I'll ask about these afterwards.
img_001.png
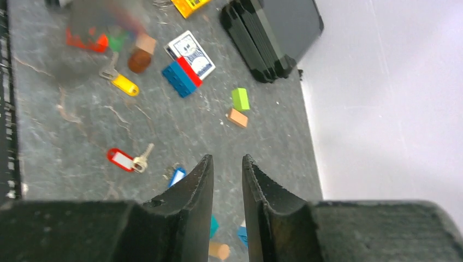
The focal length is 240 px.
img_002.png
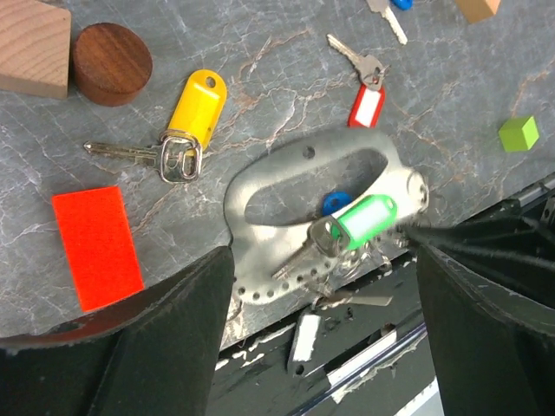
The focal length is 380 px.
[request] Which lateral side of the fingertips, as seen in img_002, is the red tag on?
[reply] Right.
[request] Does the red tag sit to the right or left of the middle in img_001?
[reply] Left.
